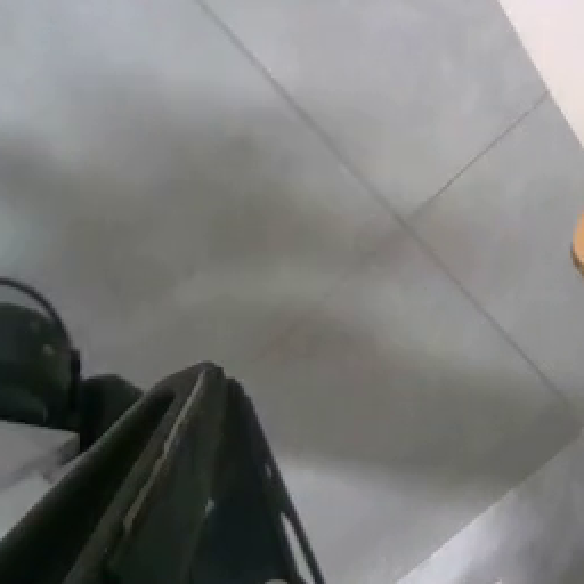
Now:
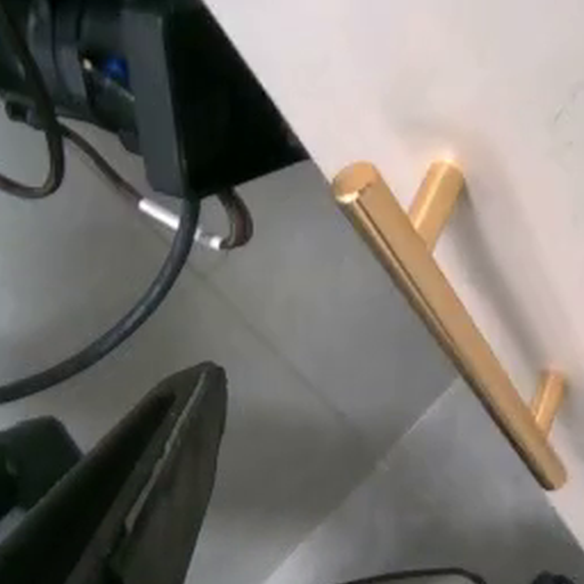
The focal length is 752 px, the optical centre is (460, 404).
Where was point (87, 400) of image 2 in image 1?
[279, 345]
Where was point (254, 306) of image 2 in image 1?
[461, 255]
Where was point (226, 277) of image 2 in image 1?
[433, 221]
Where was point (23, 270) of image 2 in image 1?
[218, 207]
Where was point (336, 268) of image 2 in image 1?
[560, 214]
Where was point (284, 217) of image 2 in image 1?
[504, 154]
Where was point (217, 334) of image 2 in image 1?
[419, 283]
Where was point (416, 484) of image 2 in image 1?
out of view
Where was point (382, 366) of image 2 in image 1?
out of view
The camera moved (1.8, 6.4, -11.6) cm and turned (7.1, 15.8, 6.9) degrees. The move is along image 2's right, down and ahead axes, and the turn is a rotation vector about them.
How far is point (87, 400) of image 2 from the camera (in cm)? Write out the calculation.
Same point in image 1: (279, 345)
Lens distortion: small
Without the rotation = (279, 345) rotated by (-7.1, -15.8, -6.9) degrees = (37, 476)
Disparity in y = 476 − 400 = 76 px
Pixels from centre = 476 − 404 = 72 px
Depth = (focal length × move down − pixels from centre × move ahead) / disparity = (752 × 6.4 − 72 × (-11.6)) / 76 = (4812.8 − (-835.2)) / 76 = 5648 / 76 = 74.3 cm
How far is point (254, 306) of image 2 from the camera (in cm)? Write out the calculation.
Same point in image 1: (461, 255)
Lens distortion: small
Without the rotation = (461, 255) rotated by (-7.1, -15.8, -6.9) degrees = (237, 360)
Disparity in y = 360 − 306 = 54 px
Pixels from centre = 360 − 404 = -44 px
Depth = (focal length × move down − pixels from centre × move ahead) / disparity = (752 × 6.4 − (-44) × (-11.6)) / 54 = (4812.8 − 510.4) / 54 = 4302.4 / 54 = 79.7 cm
